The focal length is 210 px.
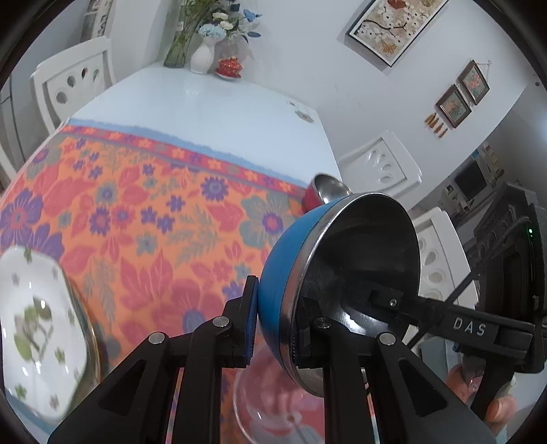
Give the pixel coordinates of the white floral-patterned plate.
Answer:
(38, 317)

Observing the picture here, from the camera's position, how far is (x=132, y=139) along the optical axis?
0.319 meters

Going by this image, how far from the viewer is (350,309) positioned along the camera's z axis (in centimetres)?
14.7

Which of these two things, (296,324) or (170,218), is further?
(170,218)

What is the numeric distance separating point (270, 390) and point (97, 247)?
0.286 metres

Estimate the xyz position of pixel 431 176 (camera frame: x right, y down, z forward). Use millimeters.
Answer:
(1128, -365, 1129)

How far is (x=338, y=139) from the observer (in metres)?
0.996

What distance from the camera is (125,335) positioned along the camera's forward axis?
171mm

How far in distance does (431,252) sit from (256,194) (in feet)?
1.811

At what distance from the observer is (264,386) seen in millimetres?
205

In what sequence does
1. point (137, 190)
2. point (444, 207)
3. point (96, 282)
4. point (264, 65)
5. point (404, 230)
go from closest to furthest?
point (404, 230)
point (96, 282)
point (137, 190)
point (264, 65)
point (444, 207)

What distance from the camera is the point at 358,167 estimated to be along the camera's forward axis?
0.853 metres

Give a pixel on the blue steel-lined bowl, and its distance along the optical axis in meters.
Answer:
(283, 266), 0.084 meters

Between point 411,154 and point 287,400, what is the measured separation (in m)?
1.346

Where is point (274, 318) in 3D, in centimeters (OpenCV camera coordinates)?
(0.1, 3.7, 8.0)

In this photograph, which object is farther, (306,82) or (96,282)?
(306,82)

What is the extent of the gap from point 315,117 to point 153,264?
2.851 ft

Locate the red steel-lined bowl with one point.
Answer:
(319,193)

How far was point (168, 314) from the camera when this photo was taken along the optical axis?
211 millimetres

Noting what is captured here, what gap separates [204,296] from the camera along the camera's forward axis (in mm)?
244
